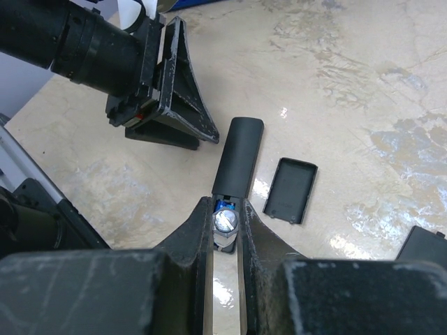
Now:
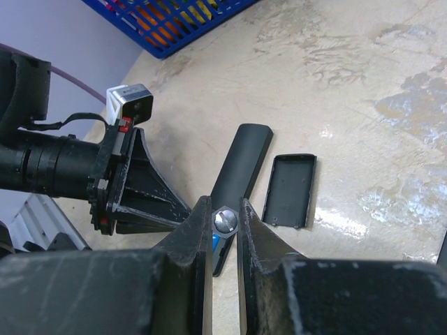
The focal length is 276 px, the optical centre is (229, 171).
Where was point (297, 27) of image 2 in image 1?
[315, 34]
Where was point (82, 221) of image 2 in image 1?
[56, 170]
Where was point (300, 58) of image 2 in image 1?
[314, 68]
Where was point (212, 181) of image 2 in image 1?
[216, 163]
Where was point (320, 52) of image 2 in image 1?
[332, 69]
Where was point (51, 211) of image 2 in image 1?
[11, 149]
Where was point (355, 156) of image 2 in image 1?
[348, 174]
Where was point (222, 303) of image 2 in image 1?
[217, 274]
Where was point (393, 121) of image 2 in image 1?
[382, 153]
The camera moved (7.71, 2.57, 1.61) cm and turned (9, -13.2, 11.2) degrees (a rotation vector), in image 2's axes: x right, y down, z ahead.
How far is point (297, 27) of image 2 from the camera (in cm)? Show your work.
Same point in image 1: (315, 34)
Lens distortion: small
With the camera's turn undone = (315, 34) rotated by (-9, 13.2, -11.2) degrees = (356, 55)
Shift in x = 356 - 297 = 59 px
Pixels from centre = 356 - 229 = 127 px
Depth = (focal length * move right - pixels from centre * move ahead) / shift = (276 * 7.71 - 127 * 1.61) / 59 = (2127.96 - 204.47) / 59 = 1923.49 / 59 = 32.6 cm
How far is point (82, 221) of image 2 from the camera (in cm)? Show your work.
Same point in image 1: (56, 170)
Lens distortion: small
With the camera's turn undone = (56, 170) rotated by (-9, 13.2, -11.2) degrees = (139, 236)
Shift in x = 139 - 82 = 57 px
Pixels from centre = 139 - 229 = -90 px
Depth = (focal length * move right - pixels from centre * move ahead) / shift = (276 * 7.71 - (-90) * 1.61) / 57 = (2127.96 - (-144.9)) / 57 = 2272.86 / 57 = 39.9 cm
